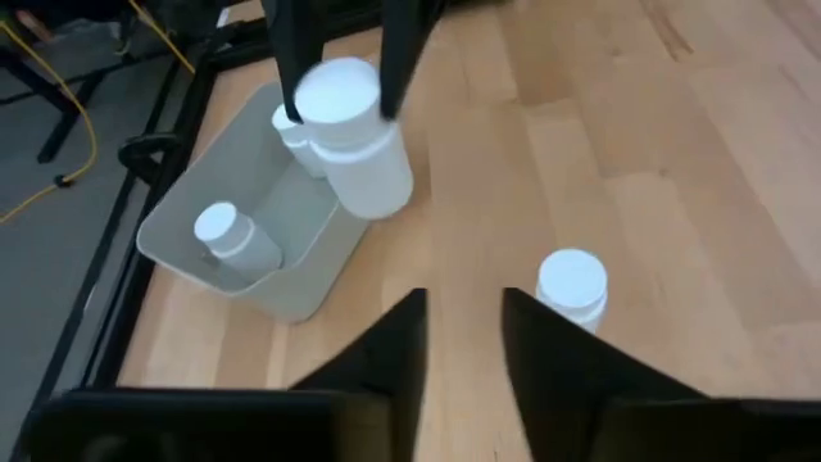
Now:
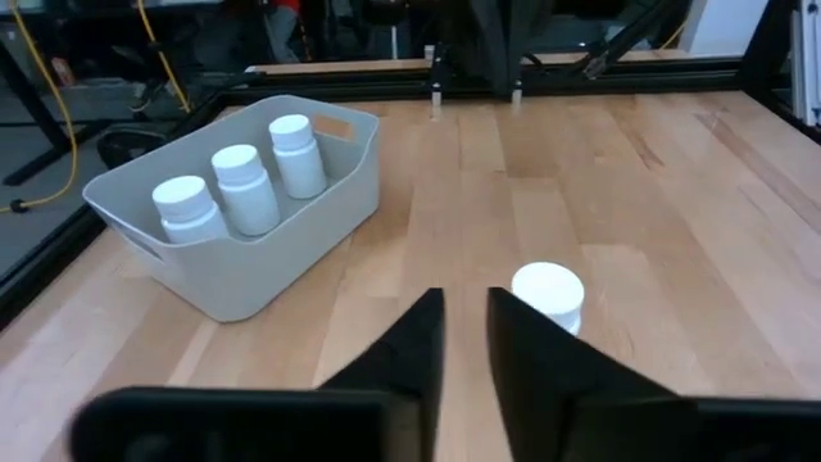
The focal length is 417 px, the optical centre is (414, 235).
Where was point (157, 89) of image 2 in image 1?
[131, 23]
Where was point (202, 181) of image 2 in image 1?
[231, 207]
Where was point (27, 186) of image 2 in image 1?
[59, 160]
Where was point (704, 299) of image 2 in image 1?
[734, 223]
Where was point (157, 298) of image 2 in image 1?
[230, 309]
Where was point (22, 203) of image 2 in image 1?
[63, 178]
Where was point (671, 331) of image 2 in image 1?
[699, 265]
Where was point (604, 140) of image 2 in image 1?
[624, 30]
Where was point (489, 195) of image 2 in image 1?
[505, 135]
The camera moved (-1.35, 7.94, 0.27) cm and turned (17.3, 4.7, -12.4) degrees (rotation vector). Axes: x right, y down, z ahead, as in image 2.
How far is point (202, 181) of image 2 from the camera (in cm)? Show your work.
Same point in image 1: (231, 207)
Lens distortion: small
Without the rotation = (231, 207) rotated by (-17.3, -4.7, 12.4) degrees = (183, 290)
Parallax in y = 290 - 181 = 109 px
Pixels from centre = 290 - 235 = 55 px
Depth = (focal length · move down - pixels from centre · move ahead) / parallax = (417 · 7.94 - 55 · 0.27) / 109 = (3310.98 - 14.85) / 109 = 3296.13 / 109 = 30.2 cm
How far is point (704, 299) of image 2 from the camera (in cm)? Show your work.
Same point in image 1: (734, 223)
Lens distortion: small
Without the rotation = (734, 223) rotated by (-17.3, -4.7, 12.4) degrees = (682, 415)
Parallax in y = 415 - 299 = 116 px
Pixels from centre = 415 - 235 = 180 px
Depth = (focal length · move down - pixels from centre · move ahead) / parallax = (417 · 7.94 - 180 · 0.27) / 116 = (3310.98 - 48.6) / 116 = 3262.38 / 116 = 28.1 cm
